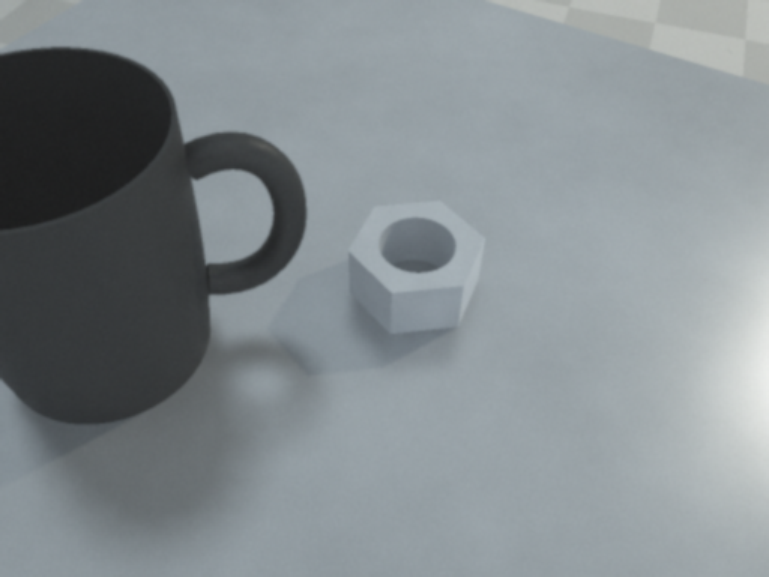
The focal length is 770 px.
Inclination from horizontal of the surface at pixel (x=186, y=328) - 85°
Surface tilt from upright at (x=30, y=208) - 3°
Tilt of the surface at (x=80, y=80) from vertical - 0°
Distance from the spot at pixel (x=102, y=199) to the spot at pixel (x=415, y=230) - 10.1 centimeters
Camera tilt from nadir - 41°
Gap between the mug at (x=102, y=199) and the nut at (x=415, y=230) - 1.8 centimeters
